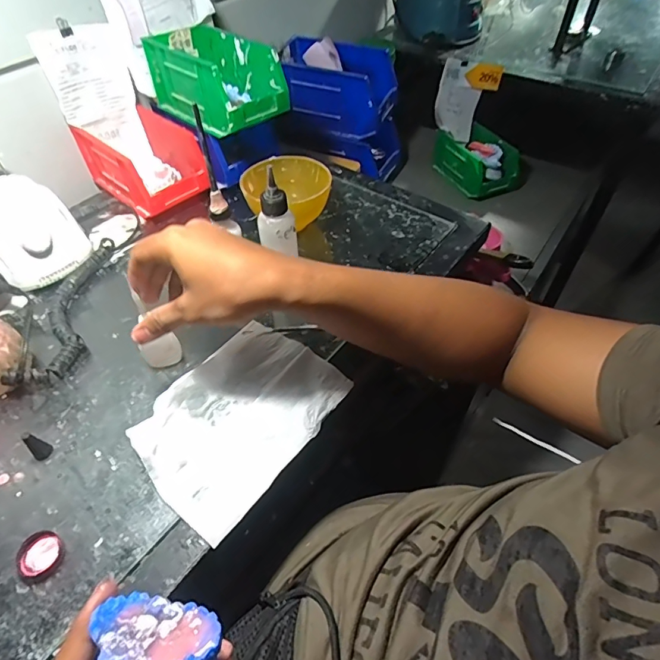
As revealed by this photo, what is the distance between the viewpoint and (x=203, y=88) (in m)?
0.53

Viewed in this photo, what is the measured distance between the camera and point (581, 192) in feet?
3.27

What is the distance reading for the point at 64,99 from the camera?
55.8 centimetres

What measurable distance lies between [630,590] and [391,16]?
117.5 centimetres

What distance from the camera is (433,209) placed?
603mm

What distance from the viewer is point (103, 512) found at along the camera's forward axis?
350 millimetres

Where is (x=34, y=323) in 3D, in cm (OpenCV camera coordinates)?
(-31.7, -0.7, 47.3)

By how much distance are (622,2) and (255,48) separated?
3.549 feet

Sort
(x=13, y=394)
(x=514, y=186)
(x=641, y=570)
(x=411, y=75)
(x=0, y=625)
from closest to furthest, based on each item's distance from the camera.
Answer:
(x=641, y=570)
(x=0, y=625)
(x=13, y=394)
(x=514, y=186)
(x=411, y=75)

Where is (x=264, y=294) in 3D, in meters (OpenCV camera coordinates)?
(-0.049, -0.027, 0.333)

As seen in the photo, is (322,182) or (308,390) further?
(322,182)

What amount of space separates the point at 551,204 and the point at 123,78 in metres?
0.93

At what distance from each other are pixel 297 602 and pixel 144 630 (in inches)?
6.40

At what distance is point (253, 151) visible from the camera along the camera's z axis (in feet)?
2.10

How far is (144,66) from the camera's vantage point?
57.8cm

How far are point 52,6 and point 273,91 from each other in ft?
0.90

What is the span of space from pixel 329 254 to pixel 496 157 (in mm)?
511

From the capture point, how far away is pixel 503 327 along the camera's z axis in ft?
1.26

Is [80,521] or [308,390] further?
[308,390]

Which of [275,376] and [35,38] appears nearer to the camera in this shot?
[275,376]

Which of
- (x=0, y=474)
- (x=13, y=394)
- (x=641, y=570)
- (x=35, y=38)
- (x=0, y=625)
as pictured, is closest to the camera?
(x=641, y=570)

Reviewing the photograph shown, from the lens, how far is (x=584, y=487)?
279 millimetres

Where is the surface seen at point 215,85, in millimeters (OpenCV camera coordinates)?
(-133, -284, 512)
